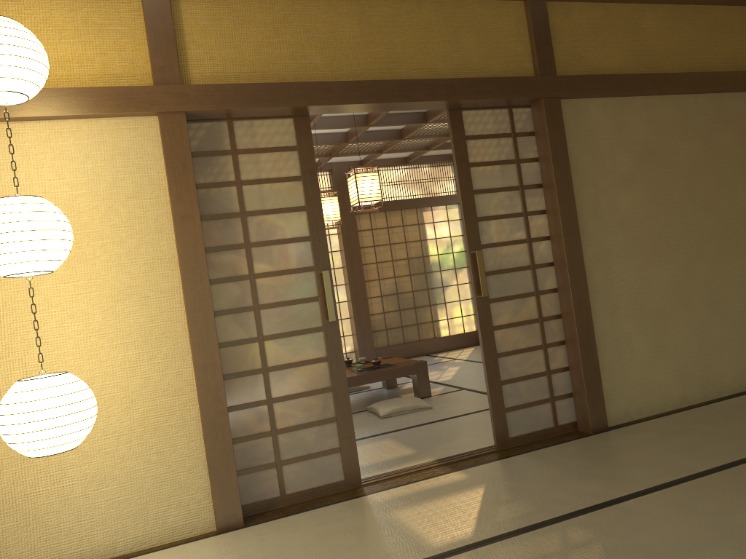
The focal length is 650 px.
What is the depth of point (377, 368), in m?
6.364
